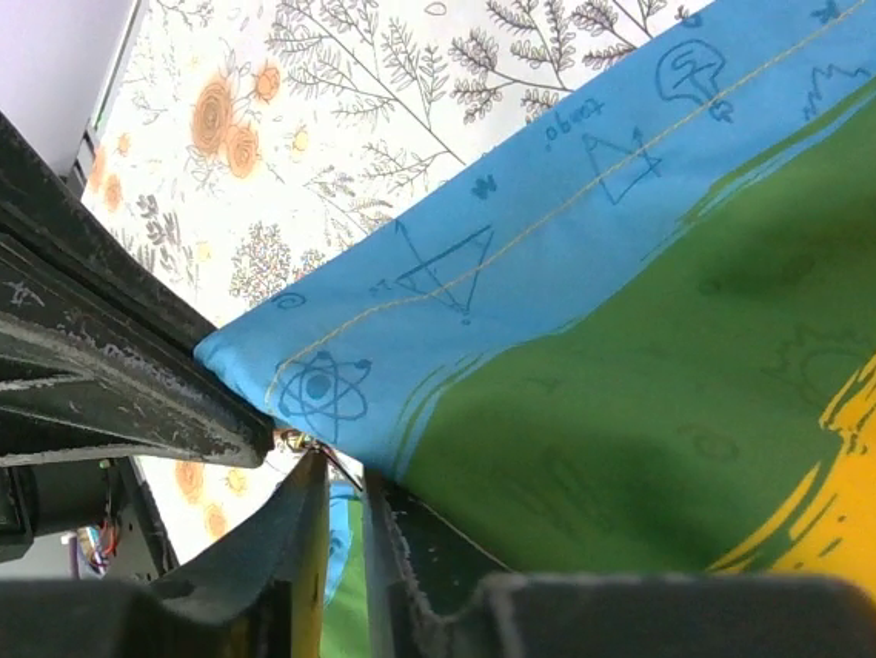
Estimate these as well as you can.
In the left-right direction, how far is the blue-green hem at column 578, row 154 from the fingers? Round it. 2 inches to the right, more or less.
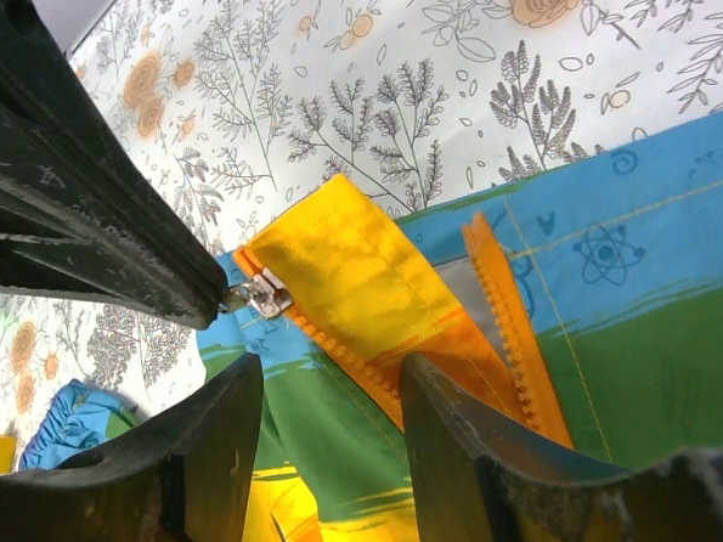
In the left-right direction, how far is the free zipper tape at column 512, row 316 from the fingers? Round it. 2 inches to the right, more or less.
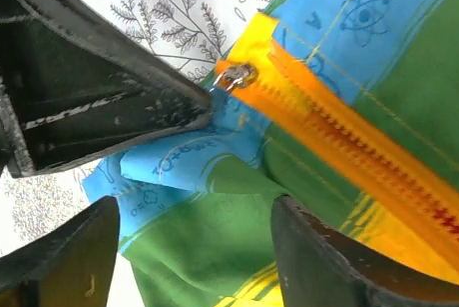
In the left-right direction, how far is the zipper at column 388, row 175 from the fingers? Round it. 3 inches to the right, more or less.
